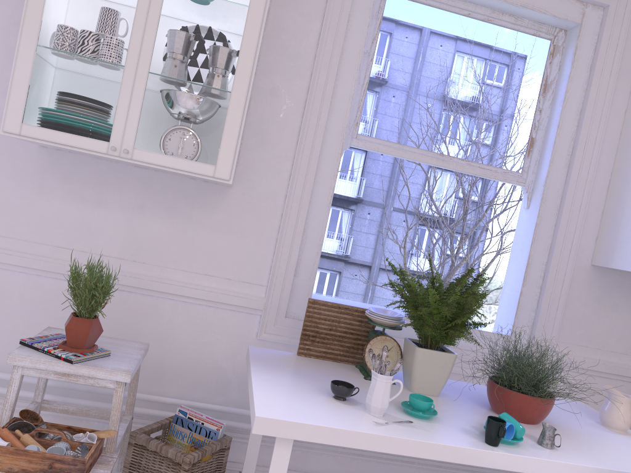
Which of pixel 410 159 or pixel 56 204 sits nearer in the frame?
pixel 56 204

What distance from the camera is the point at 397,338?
8.55ft

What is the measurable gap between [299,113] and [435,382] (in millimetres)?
1281

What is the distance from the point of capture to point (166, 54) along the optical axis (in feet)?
6.48

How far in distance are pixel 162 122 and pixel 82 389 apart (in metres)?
1.20

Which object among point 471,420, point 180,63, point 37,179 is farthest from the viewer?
point 37,179

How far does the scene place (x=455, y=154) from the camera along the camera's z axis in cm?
273

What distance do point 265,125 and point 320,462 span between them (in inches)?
62.0

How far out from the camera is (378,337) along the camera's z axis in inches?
83.2

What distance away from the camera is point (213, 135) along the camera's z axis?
202 centimetres

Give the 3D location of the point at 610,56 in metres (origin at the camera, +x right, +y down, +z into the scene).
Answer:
(1.43, -0.87, 2.65)

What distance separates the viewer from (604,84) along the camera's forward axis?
8.70 feet

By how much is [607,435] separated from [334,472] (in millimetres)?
1184

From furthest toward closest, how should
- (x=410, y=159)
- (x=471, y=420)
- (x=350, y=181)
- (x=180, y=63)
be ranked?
(x=350, y=181) → (x=410, y=159) → (x=180, y=63) → (x=471, y=420)

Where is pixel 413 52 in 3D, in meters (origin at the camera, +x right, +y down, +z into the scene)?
(0.48, -0.90, 2.66)

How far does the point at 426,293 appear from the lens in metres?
1.90

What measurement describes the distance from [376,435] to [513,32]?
84.4 inches

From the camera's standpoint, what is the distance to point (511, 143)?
2766 mm

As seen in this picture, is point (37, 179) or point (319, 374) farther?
point (37, 179)

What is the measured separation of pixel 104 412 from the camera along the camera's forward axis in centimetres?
219

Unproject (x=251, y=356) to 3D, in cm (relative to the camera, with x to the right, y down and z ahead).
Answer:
(-24, 45, 204)

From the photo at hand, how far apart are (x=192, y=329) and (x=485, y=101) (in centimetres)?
180

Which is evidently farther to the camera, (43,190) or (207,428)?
(43,190)
